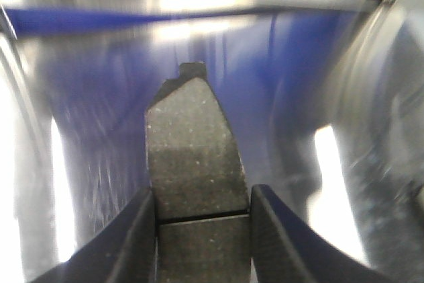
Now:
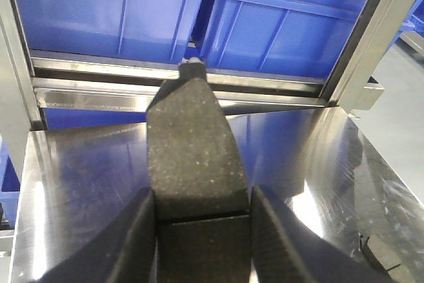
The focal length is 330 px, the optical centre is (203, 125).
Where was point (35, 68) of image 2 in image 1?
out of view
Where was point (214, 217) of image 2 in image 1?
moved
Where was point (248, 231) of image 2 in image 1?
on the gripper
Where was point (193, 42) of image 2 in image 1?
out of view
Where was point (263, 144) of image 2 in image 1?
[290, 62]
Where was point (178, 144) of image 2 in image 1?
moved
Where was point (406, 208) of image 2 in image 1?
out of view
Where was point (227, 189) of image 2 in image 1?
moved
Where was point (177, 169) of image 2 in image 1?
moved
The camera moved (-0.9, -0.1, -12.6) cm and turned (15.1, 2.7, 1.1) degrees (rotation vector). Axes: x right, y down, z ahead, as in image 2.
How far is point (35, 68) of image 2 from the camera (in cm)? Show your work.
Match in image 1: out of view, so can't triangulate
Depth by eye: about 54.7 cm
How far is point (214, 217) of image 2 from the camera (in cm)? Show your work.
Match in image 1: it moved, so can't triangulate
Depth by eye: about 11.6 cm
